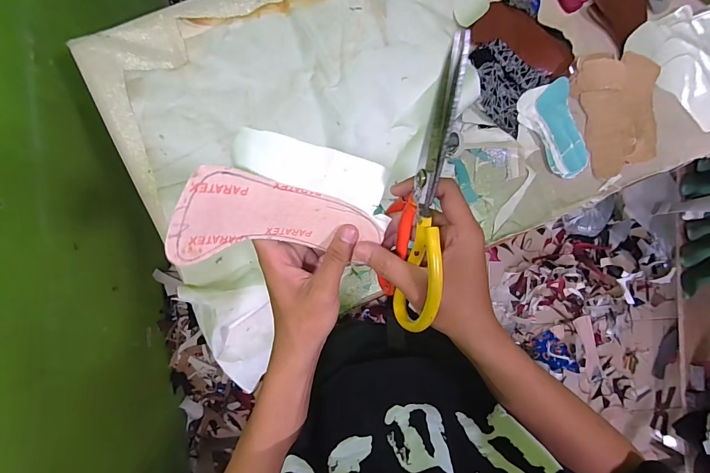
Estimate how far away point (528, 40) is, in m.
0.641
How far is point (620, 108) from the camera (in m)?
0.649
